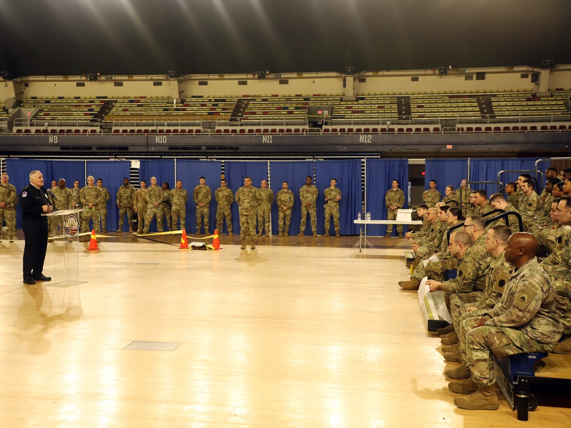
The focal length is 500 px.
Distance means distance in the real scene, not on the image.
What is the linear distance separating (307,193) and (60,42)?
55.2 ft

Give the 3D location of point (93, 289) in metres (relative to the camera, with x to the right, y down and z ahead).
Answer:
(-2.73, 1.08, 7.12)

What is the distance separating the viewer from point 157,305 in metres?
6.21

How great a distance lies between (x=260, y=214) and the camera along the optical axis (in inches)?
557

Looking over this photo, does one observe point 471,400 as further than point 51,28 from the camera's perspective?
No

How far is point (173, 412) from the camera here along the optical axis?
328cm

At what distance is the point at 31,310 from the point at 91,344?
1.75 m

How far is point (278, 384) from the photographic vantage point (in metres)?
3.76

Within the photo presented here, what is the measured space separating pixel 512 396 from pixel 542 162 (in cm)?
1119

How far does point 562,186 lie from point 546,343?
4127mm

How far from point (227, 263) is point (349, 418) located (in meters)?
6.45

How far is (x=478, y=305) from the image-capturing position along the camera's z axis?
401 centimetres

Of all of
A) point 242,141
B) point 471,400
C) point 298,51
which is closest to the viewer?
point 471,400

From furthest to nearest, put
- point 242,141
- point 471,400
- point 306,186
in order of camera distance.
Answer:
1. point 242,141
2. point 306,186
3. point 471,400

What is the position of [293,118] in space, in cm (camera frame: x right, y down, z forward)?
(34, -400, 2100)

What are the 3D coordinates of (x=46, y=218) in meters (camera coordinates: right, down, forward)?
(-3.67, 0.06, 7.67)

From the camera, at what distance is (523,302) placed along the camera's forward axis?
321 centimetres

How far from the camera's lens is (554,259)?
189 inches

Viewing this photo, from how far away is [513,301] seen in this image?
3.27m

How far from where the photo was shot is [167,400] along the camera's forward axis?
3468mm

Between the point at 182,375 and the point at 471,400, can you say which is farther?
the point at 182,375

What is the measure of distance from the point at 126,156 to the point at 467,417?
57.8 feet

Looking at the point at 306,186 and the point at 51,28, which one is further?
the point at 51,28
